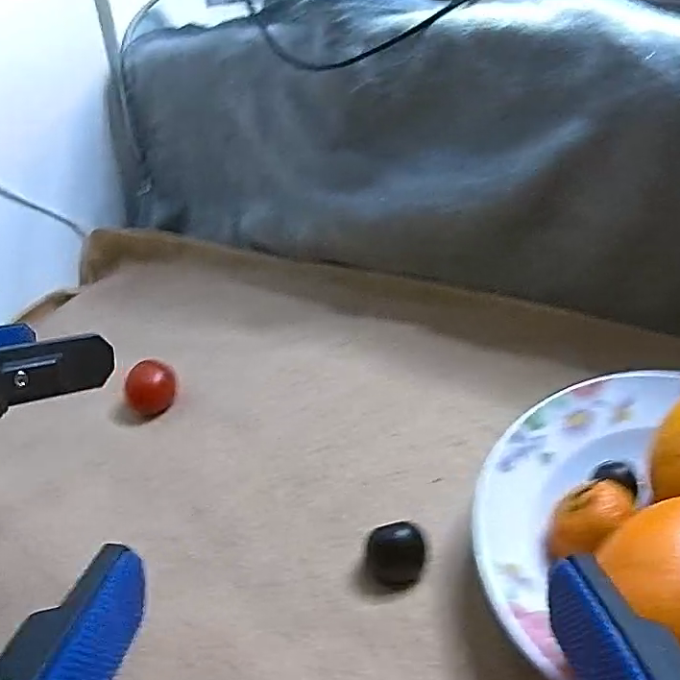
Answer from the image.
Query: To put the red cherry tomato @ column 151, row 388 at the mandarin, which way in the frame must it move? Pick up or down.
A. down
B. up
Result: A
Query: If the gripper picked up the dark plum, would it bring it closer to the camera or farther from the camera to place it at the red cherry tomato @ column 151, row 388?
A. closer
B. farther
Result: B
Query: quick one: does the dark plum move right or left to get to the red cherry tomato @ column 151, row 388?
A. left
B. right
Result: A
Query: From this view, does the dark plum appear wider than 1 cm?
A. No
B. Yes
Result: B
